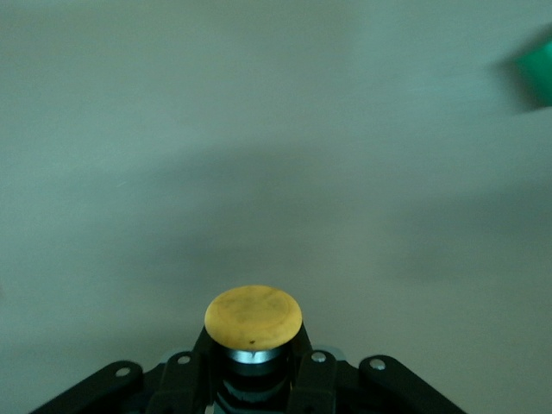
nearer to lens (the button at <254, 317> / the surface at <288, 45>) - the button at <254, 317>
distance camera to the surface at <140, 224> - 353 millimeters
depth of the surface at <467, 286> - 313 millimeters
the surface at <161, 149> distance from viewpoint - 330 millimeters
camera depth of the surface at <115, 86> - 322 millimeters
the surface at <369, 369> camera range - 106 millimeters
